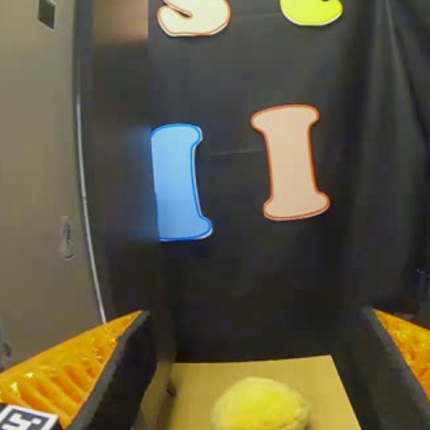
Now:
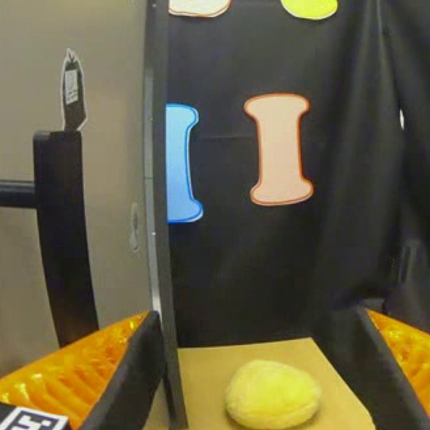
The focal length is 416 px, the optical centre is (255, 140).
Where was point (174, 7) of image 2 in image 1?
[171, 28]
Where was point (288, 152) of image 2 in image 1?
[299, 164]
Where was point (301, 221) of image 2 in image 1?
[322, 235]
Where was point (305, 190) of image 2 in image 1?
[320, 202]
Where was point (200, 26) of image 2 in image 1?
[201, 45]
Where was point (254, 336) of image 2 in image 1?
[268, 353]
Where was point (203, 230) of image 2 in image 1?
[216, 248]
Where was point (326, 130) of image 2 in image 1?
[342, 139]
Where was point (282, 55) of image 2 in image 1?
[288, 65]
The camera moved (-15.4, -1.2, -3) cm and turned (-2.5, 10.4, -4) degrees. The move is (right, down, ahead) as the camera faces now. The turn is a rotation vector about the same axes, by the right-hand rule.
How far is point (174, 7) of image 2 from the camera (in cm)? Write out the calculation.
Match in image 1: (171, 28)
Lens distortion: too large to triangulate
Depth ≈ 95.0 cm
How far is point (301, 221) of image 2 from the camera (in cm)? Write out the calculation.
Match in image 1: (322, 235)
Lens distortion: too large to triangulate
Depth ≈ 102.3 cm
